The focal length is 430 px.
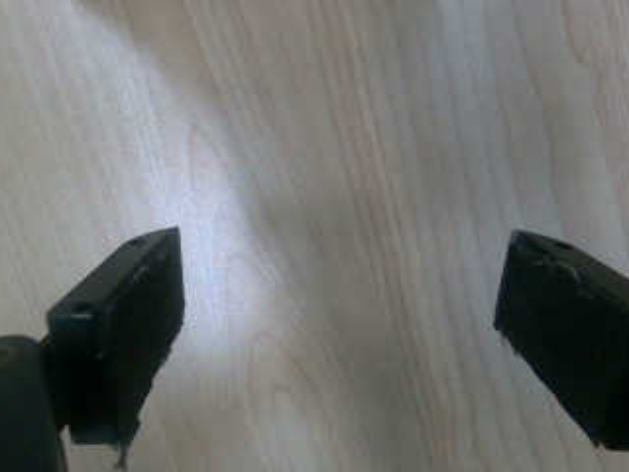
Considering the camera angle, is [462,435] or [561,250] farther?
[462,435]

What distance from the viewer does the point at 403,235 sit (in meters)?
0.150

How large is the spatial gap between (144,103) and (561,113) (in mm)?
140

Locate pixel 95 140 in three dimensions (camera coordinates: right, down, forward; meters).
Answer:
(-0.076, -0.033, 0.145)

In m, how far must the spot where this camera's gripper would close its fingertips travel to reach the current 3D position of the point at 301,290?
0.042

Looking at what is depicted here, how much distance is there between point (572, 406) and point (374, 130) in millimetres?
98

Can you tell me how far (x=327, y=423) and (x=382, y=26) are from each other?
5.54 inches

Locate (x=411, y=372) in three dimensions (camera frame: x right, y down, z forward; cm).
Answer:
(3.5, 5.0, 15.6)

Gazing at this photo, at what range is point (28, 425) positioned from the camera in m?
0.048

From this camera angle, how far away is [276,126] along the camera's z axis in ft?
0.474

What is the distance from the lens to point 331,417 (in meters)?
0.158

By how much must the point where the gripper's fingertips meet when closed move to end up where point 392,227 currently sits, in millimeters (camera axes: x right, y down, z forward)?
(22, -9, 37)

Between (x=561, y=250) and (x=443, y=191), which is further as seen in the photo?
(x=443, y=191)

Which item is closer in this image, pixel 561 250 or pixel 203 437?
pixel 561 250

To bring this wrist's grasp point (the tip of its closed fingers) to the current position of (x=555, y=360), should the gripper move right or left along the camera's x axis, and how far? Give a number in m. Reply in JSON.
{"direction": "right", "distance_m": 0.041}

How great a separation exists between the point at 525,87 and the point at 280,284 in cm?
10.6

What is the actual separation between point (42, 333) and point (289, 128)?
0.118m

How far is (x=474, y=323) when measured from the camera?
0.505 ft

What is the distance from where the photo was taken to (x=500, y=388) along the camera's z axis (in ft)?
0.516

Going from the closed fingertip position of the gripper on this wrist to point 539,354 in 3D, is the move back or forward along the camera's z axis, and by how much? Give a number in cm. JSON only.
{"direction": "back", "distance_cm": 2.6}

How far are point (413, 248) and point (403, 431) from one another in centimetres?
6.9

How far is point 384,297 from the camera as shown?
0.152 metres

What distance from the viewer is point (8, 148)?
0.145 m

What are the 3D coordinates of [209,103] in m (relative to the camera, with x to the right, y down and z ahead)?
(-0.036, -0.045, 0.143)

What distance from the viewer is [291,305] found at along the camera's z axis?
15.3 centimetres
